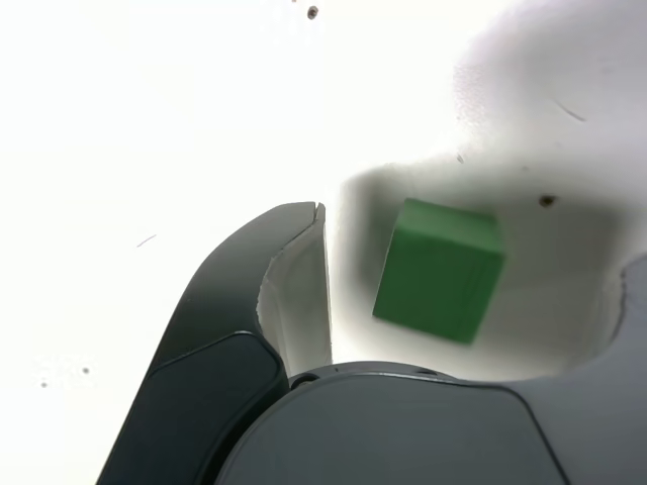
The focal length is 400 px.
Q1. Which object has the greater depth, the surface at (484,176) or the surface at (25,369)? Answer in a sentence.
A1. From the camera's viewpoint, the farther of the surface at (484,176) and the surface at (25,369) is the surface at (25,369).

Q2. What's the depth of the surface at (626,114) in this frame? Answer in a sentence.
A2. The distance from the camera to the surface at (626,114) comes out to 136 mm.

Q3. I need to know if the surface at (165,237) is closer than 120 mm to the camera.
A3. nope

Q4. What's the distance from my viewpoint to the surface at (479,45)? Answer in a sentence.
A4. The range from the camera to the surface at (479,45) is 142 mm.

